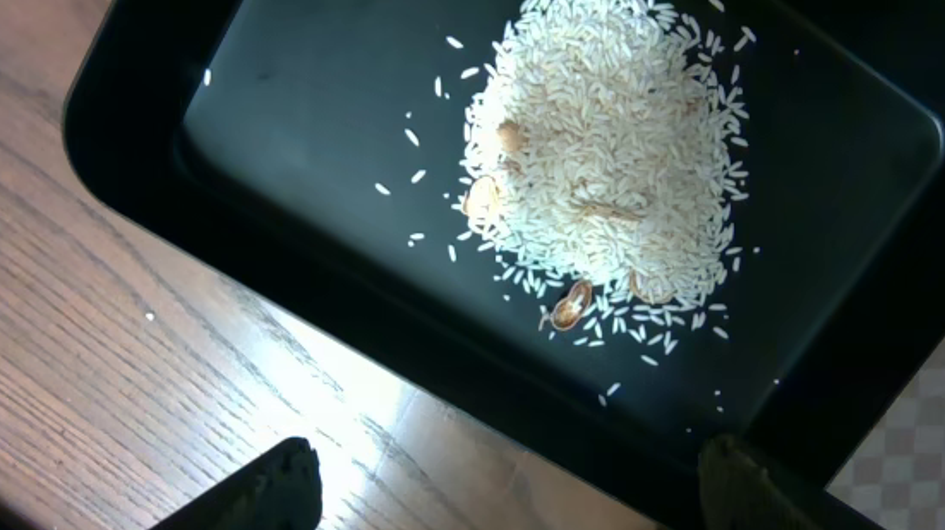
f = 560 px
TCP advance needed to reach the black tray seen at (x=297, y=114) (millimetres):
134
lateral gap from the fingertips to the black tray (millimetres; positive means right):
-75
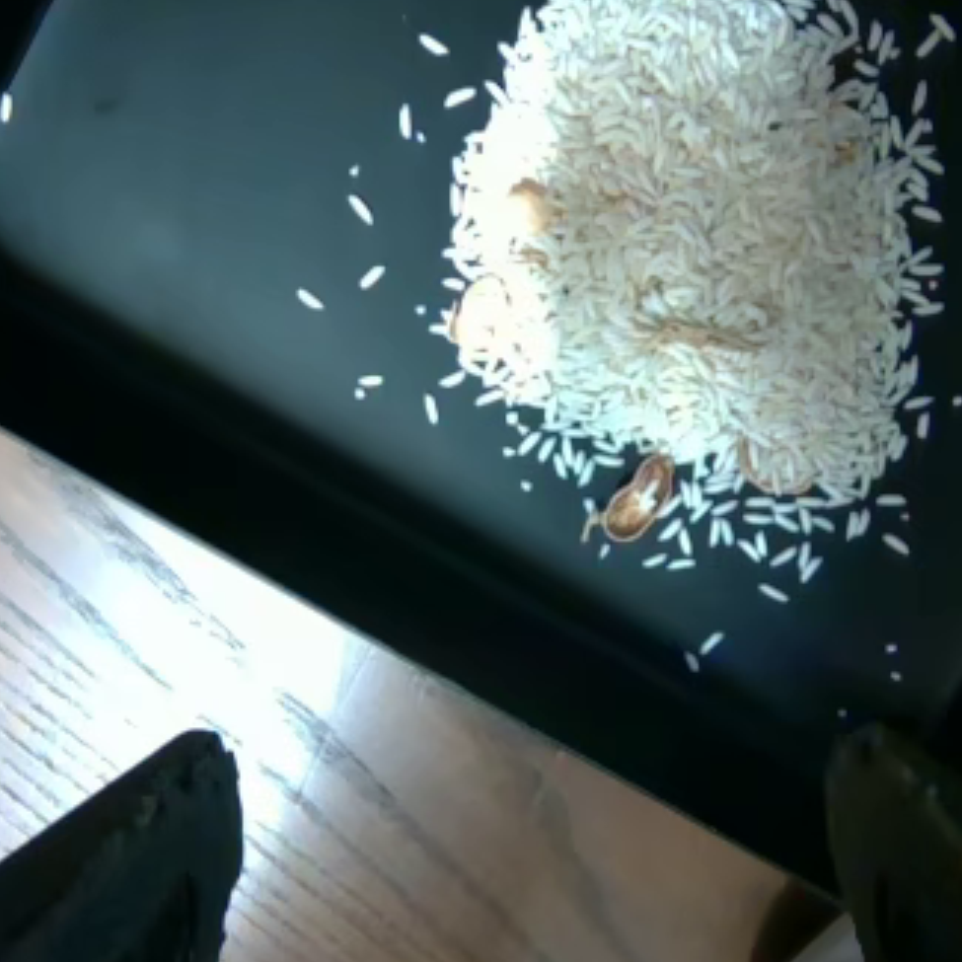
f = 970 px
TCP advance needed to reach the black tray seen at (x=167, y=173) (millimetres):
133
lateral gap from the fingertips to the black tray seen at (x=167, y=173) (millimetres; use signs: + is right):
-75
